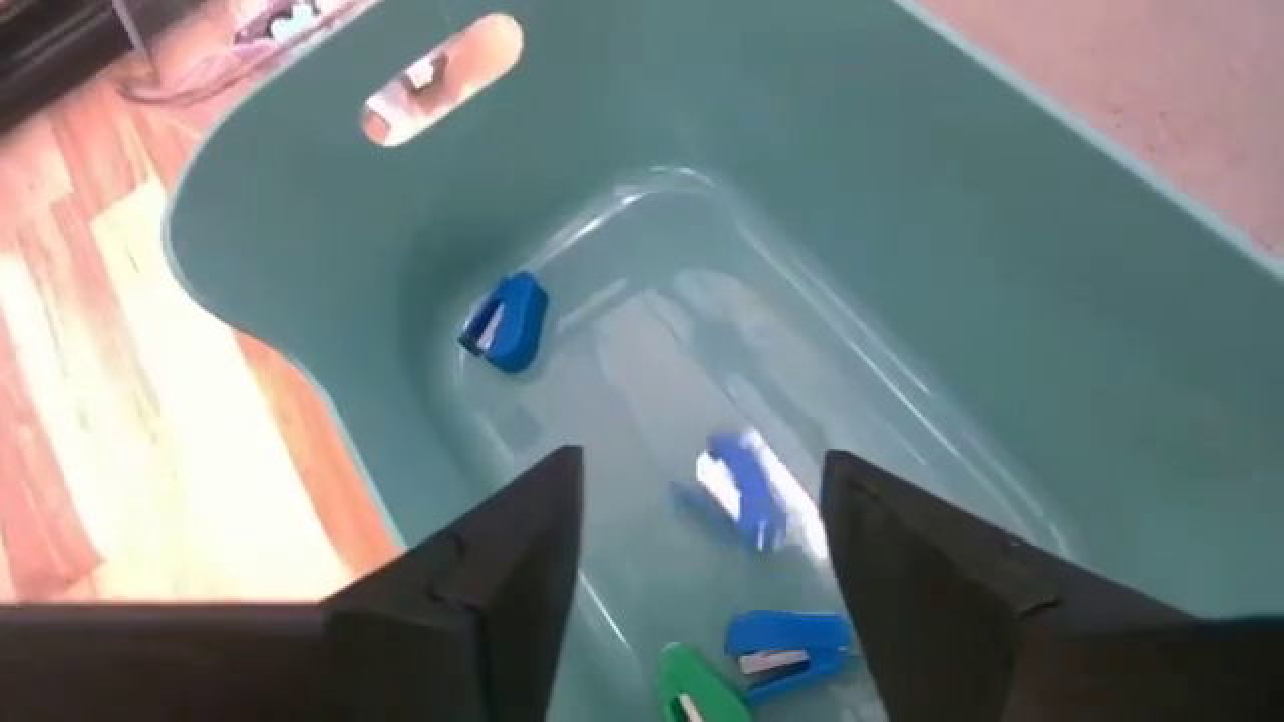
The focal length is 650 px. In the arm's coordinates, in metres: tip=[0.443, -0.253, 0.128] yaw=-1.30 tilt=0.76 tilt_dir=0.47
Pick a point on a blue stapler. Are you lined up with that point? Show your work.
Blue stapler: at (791, 648)
Going straight down, the gripper lands at: (747, 557)
Gap right in the image ~ 0.013 m
Gap up in the image ~ -0.029 m
Image right, in the arm's axes = (cos(yaw), sin(yaw)) = (cos(-1.30), sin(-1.30)) = (0.267, -0.964)
Image up, in the arm's axes = (-sin(yaw), cos(yaw)) = (0.964, 0.267)
Move = gap right * image right + gap up * image up = 0.013 * (0.267, -0.964) + (-0.029) * (0.964, 0.267) = (-0.024, -0.020) m
Goal = tip + move = (0.443, -0.253) + (-0.024, -0.020) = (0.419, -0.273) m
Distance to move = sqrt((-0.024)**2 + (-0.020)**2) = 0.031 m
Lined up (within 0.02 m)? 0.031 >= 0.02, so no
